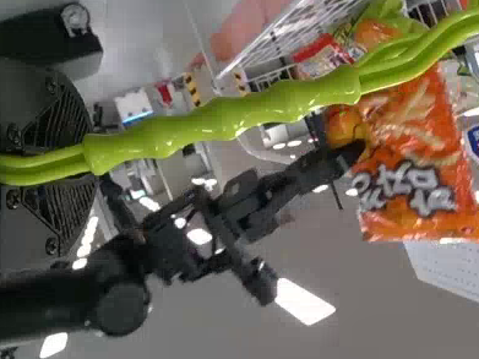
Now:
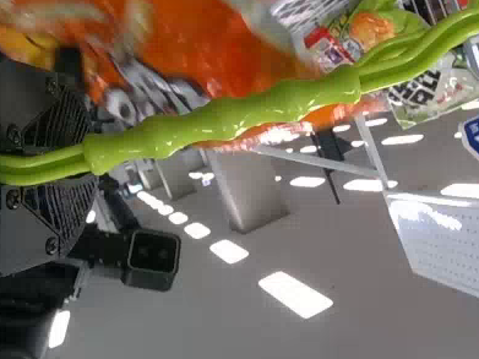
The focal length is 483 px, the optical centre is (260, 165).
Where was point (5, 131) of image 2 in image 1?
on the gripper
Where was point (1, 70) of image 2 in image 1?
on the gripper
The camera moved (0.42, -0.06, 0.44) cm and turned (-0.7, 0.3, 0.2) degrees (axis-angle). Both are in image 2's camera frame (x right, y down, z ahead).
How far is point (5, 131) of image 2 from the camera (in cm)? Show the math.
In image 1: it moves with the camera, so can't triangulate
Estimated depth ≈ 12.8 cm
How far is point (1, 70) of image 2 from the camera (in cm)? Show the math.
In image 1: it moves with the camera, so can't triangulate
Estimated depth ≈ 12.7 cm
